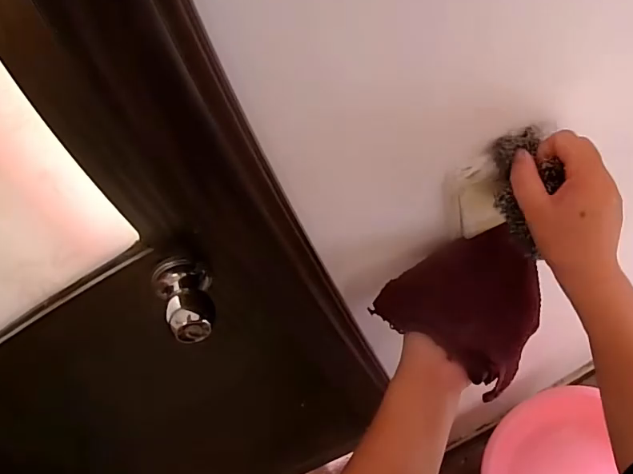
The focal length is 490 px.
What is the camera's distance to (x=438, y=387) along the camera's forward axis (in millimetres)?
341

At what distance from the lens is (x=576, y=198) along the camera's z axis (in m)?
0.293

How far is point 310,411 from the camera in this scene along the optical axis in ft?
3.558

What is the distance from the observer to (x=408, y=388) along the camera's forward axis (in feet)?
1.119

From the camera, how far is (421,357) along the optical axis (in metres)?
0.346

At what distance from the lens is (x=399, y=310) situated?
364 mm

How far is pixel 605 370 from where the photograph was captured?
26.9cm

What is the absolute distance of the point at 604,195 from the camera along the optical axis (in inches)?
11.17

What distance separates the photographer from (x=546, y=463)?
0.780 meters
